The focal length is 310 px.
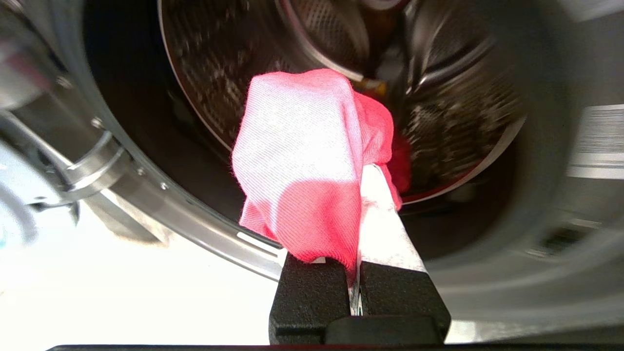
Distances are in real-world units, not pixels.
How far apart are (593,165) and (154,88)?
0.425 meters

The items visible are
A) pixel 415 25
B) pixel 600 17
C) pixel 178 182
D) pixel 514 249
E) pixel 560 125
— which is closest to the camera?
pixel 600 17

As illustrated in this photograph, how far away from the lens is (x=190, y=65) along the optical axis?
1.477ft

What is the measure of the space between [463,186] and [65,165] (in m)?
0.449

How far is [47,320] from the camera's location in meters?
0.744

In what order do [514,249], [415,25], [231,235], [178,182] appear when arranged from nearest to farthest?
1. [514,249]
2. [178,182]
3. [231,235]
4. [415,25]

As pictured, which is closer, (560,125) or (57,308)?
(560,125)

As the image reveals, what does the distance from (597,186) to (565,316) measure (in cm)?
14.9

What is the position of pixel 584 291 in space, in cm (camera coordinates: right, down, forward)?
(22.2, 9.7, 25.6)

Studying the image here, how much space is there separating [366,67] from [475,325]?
581mm

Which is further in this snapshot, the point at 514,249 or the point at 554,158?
the point at 514,249

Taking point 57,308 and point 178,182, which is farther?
point 57,308

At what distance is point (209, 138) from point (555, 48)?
17.33 inches

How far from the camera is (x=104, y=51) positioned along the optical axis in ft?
0.961

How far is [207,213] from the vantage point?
1.505 feet

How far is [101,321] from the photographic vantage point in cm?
74.2

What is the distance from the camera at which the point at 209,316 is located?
0.743m

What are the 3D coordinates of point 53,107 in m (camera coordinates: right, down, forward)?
(-0.252, -0.064, 0.304)

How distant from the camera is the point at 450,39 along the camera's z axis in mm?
636

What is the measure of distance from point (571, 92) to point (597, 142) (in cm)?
4.0

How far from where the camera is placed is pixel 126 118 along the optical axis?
35.5 cm

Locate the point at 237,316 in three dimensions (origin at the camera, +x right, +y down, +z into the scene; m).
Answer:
(-0.181, 0.338, 0.745)

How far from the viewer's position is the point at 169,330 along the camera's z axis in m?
0.727
